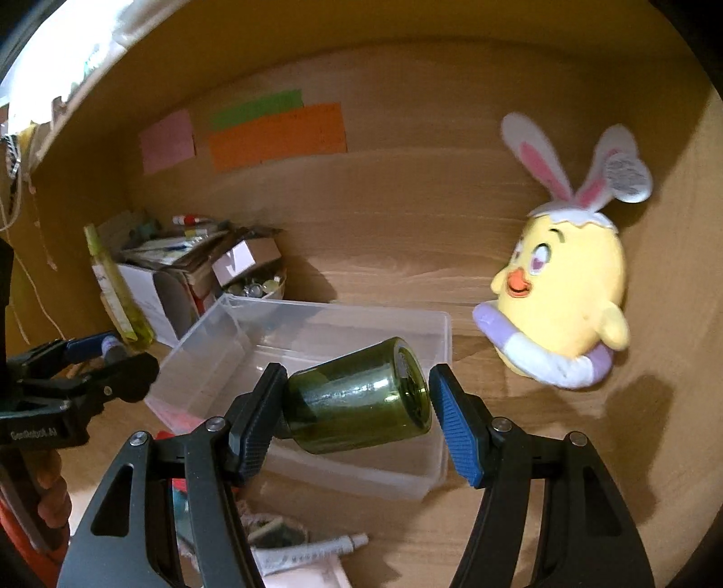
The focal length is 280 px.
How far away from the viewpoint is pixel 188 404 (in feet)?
0.789

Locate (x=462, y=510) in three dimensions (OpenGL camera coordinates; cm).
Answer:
(8.4, -16.5, -16.2)

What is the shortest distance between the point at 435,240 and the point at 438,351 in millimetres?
145

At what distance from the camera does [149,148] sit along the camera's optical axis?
13.22 inches

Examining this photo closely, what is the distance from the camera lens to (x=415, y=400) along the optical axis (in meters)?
0.097

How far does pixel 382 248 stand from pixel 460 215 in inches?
4.34

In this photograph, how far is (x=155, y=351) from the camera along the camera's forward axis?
0.353 m

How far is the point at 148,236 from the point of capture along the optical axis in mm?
393

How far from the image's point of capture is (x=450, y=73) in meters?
0.216

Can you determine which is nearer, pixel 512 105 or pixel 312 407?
pixel 312 407

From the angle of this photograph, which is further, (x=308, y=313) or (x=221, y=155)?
(x=221, y=155)

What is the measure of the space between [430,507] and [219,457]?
0.613 feet

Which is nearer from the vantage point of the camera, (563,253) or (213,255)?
(563,253)

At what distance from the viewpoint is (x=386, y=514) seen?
0.557ft

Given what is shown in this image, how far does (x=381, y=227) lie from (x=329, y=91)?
0.186 metres

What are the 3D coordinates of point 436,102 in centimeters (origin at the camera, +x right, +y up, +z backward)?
(8.8, 21.7, -24.2)

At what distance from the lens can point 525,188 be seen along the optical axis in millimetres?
267

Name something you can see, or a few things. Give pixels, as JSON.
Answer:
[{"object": "green glass jar", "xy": [357, 402]}]
